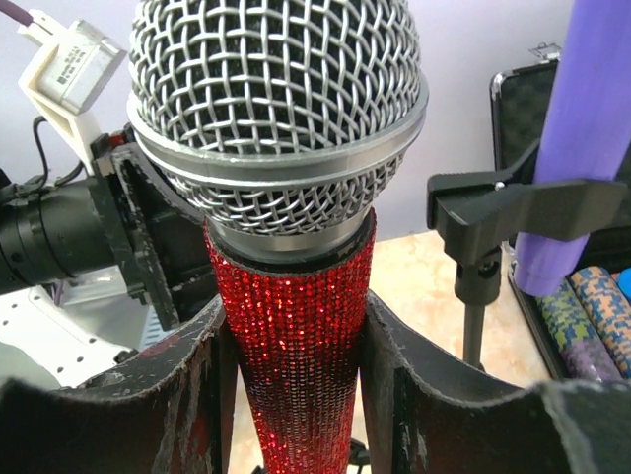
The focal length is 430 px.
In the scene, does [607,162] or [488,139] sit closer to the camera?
[607,162]

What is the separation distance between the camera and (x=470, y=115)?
559 mm

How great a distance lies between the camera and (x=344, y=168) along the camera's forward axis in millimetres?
64

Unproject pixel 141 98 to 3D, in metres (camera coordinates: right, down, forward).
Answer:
(-0.028, -0.022, 0.067)

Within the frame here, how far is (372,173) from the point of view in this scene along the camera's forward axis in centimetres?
6.9

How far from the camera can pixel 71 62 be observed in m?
0.210

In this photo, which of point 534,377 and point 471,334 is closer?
point 471,334

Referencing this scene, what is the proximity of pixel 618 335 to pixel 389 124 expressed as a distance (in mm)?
451

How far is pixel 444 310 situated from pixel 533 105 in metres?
0.250

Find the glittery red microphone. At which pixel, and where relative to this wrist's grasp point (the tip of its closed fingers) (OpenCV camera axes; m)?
[299,327], offset (0.001, -0.002, -0.054)

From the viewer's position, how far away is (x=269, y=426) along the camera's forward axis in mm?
129

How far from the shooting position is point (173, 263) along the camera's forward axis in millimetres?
233

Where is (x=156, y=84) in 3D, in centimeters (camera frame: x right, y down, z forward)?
(-2.4, -2.3, 6.4)

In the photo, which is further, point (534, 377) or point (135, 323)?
point (135, 323)

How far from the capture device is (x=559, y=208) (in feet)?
0.619

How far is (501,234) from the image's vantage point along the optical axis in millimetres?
191

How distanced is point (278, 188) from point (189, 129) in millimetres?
16

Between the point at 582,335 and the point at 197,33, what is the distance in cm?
46.0
